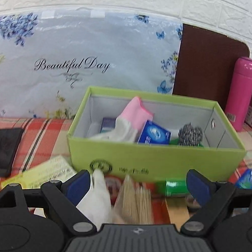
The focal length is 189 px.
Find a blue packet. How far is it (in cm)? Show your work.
Position in the image: (153, 133)
Endpoints: (142, 131), (168, 143)
Apparent size = √((168 - 142)² + (143 - 131)²) = 29 px
Physical size ≈ 5.6 cm
Distance = focal length × physical size / apparent size = 189 × 5.6 / 29 = 36.5 cm
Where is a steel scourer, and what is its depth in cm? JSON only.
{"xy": [190, 135], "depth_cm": 33.6}
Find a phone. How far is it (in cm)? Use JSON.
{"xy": [1, 151], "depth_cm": 29.6}
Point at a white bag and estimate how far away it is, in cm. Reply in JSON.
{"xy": [96, 198], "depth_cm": 21.3}
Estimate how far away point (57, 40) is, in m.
0.343
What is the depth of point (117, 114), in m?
0.400
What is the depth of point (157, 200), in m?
0.279
